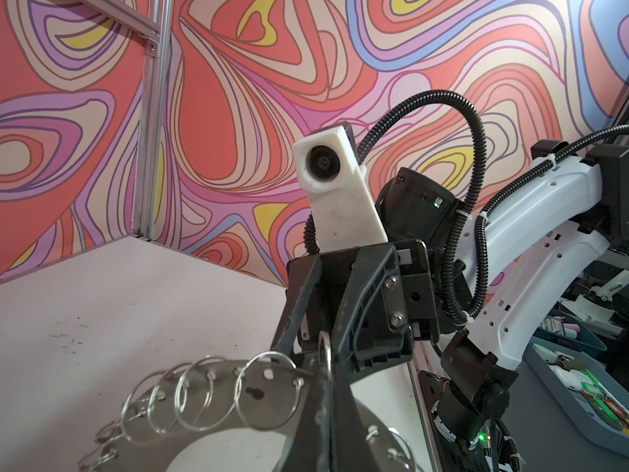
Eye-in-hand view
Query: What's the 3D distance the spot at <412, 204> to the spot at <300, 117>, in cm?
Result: About 46 centimetres
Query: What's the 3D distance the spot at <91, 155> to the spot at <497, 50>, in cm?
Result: About 87 centimetres
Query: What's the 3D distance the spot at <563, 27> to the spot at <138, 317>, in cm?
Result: About 94 centimetres
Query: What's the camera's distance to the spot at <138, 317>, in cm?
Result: About 47 centimetres
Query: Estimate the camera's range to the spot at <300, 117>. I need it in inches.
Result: About 24 inches
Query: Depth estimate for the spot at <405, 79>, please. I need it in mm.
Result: About 563 millimetres
